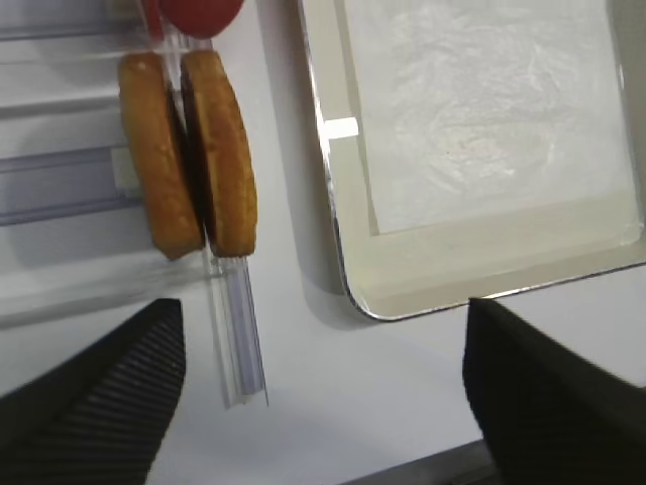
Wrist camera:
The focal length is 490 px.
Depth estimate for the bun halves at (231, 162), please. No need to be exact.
Roughly 20 centimeters
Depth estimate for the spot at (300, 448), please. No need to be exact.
Roughly 31 centimeters
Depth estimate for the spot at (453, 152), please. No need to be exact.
Roughly 33 centimeters
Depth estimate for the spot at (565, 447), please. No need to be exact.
Roughly 8 centimeters
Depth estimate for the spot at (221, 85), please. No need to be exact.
Roughly 21 centimeters
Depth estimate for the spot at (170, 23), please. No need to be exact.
Roughly 29 centimeters
